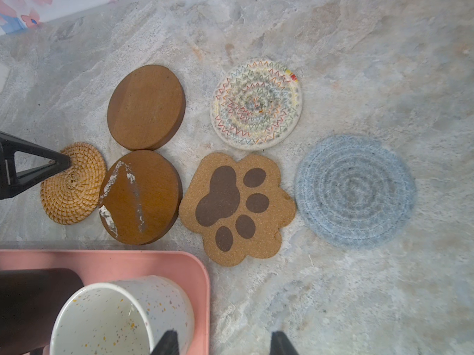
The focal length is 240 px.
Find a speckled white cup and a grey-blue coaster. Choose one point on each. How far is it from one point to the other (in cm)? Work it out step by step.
Speckled white cup: pixel (113, 321), depth: about 23.8 cm
Grey-blue coaster: pixel (355, 185), depth: about 22.9 cm
Gap across the image: about 27.0 cm
Depth gap = 23.8 - 22.9 = 0.9 cm
Straight-line distance = sqrt(gap across the image^2 + depth gap^2) = sqrt(27.0^2 + 0.9^2) = 27.0 cm
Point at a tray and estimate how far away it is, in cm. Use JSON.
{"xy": [97, 265], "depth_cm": 29.2}
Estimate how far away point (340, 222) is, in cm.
22.7
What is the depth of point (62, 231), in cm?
31.8
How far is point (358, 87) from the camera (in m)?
0.248
